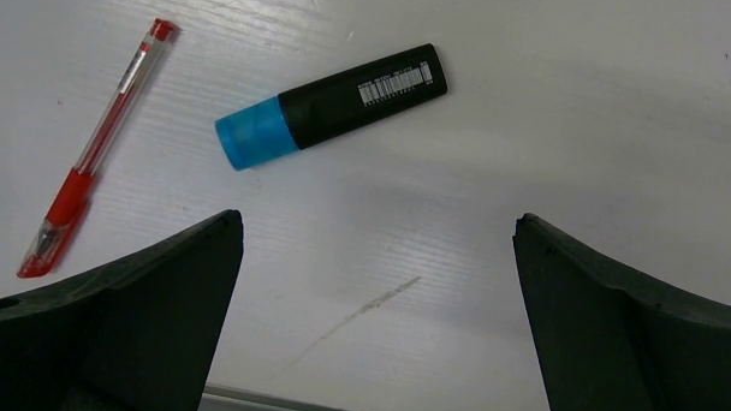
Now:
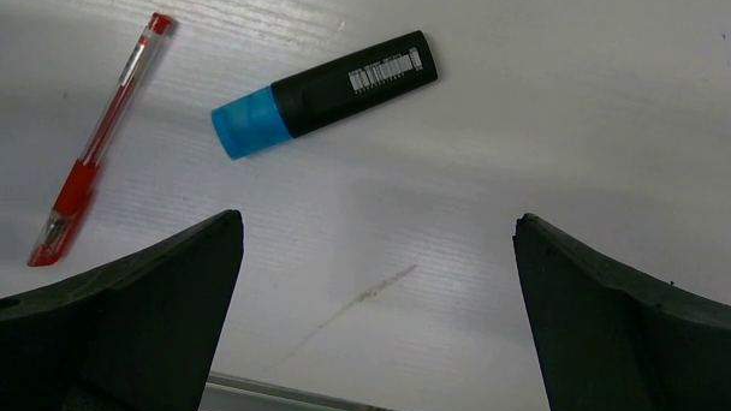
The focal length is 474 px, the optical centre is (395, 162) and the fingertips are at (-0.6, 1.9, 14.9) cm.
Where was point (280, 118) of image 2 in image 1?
[287, 129]
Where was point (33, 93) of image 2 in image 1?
[25, 99]
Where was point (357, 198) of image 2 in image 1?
[362, 210]
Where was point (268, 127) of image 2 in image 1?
[274, 138]
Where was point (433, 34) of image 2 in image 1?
[442, 47]
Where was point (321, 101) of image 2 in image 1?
[330, 113]
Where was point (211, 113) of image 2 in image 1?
[214, 123]
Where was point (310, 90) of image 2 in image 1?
[319, 102]
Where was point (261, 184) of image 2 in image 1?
[264, 195]
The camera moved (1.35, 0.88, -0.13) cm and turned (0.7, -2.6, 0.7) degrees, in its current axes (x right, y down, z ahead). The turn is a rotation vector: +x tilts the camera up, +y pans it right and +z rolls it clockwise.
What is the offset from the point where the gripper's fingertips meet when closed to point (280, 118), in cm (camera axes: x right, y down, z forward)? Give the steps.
In image 1: (287, 129)
Lens distortion: small
Corrected for the turn = (287, 129) rotated by (-0.7, 2.6, -0.7) degrees = (309, 136)
Shift in x = 309 - 280 = 29 px
Pixels from centre = 309 - 395 = -86 px
Depth = (focal length · move right - pixels from centre · move ahead) / shift = (474 · 1.35 - (-86) · (-0.13)) / 29 = (639.9 - 11.18) / 29 = 628.72 / 29 = 21.7 cm
Right of the camera = (x - centre x) · depth / focal length = (280 - 395) · 21.7 / 474 = -5.3 cm
Down from the camera = (y - centre y) · depth / focal length = (118 - 162) · 21.7 / 474 = -2.0 cm
From the fingertips = (right, down, depth) - fingertips = (-5.3, -2.0, 21.7) - (-0.6, 1.9, 14.9) = (-4.7, -3.9, 6.8) cm
Would the fingertips close on that exact spot? no
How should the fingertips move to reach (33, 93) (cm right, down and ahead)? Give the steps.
In image 1: (25, 99)
Lens distortion: small
Corrected for the turn = (25, 99) rotated by (-0.7, 2.6, -0.7) degrees = (58, 111)
Shift in x = 58 - 33 = 25 px
Pixels from centre = 58 - 395 = -337 px
Depth = (focal length · move right - pixels from centre · move ahead) / shift = (474 · 1.35 - (-337) · (-0.13)) / 25 = (639.9 - 43.81) / 25 = 596.09 / 25 = 23.8 cm
Right of the camera ≈ -18.5 cm
Down from the camera ≈ -3.5 cm
From the fingertips = (right, down, depth) - fingertips = (-18.5, -3.5, 23.8) - (-0.6, 1.9, 14.9) = (-17.9, -5.4, 8.9) cm
Would the fingertips close on that exact spot? no
